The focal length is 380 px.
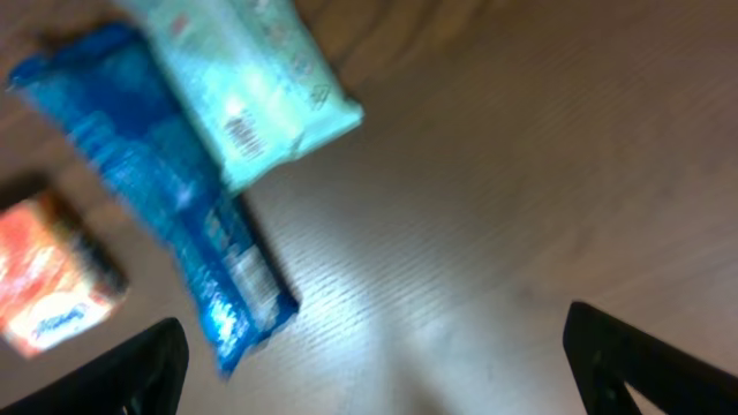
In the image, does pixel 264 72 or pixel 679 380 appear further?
pixel 264 72

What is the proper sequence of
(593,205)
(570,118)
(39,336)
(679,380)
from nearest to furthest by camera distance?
(679,380) < (39,336) < (570,118) < (593,205)

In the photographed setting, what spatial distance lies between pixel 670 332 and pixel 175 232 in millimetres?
385

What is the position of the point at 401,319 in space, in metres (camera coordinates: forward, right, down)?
(0.269, 0.026, 0.082)

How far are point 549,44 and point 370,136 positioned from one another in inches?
4.79

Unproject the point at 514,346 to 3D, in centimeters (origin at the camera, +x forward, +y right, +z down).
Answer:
(29.1, 11.7, 11.0)

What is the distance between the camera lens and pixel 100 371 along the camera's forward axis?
67mm

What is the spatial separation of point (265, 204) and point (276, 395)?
14.6cm

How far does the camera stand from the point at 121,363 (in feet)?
0.232

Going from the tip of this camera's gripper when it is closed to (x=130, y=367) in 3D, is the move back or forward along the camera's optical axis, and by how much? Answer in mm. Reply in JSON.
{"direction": "back", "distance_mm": 22}

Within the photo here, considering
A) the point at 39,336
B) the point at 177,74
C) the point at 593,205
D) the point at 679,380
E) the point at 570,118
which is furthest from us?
the point at 593,205

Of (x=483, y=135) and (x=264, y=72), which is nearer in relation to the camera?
(x=264, y=72)

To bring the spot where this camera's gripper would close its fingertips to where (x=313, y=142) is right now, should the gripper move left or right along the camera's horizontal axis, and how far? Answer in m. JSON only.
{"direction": "left", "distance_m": 0.029}

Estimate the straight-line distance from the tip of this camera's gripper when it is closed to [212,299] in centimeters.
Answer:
14.1

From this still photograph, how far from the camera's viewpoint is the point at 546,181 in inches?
9.91

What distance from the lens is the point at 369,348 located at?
27.1cm

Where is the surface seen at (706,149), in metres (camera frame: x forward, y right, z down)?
(0.262, 0.241, -0.040)

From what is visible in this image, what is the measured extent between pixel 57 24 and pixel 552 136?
0.287m

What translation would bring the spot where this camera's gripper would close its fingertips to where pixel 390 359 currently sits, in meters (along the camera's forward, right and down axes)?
(0.182, 0.018, 0.079)

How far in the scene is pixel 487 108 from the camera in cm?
23.1

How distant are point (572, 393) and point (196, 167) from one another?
0.341 m

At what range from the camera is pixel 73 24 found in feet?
0.618

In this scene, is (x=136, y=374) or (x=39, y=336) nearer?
(x=136, y=374)

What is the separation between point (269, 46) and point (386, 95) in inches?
2.84

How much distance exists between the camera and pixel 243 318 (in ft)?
0.703

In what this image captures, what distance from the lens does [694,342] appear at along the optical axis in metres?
0.318

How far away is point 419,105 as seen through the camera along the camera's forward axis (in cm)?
22.4
